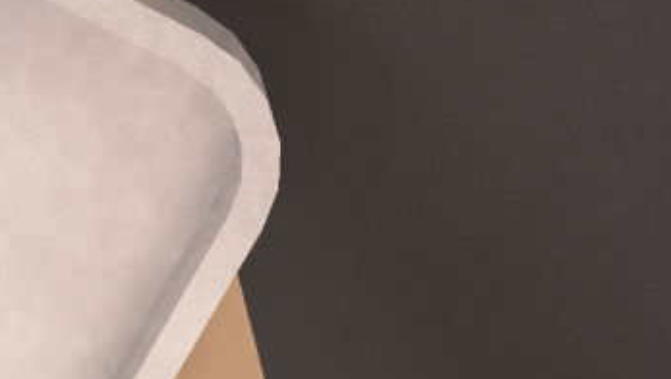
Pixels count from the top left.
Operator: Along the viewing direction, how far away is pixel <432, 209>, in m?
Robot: 0.271 m from the camera.
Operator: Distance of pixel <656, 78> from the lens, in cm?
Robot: Approximately 26.6 cm.
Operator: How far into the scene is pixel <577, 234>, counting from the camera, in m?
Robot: 0.277 m.
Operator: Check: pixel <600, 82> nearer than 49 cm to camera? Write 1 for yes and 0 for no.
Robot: 1
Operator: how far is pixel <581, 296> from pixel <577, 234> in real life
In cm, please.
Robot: About 1.5 cm, straight-line.
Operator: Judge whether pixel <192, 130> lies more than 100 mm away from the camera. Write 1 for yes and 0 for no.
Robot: 1
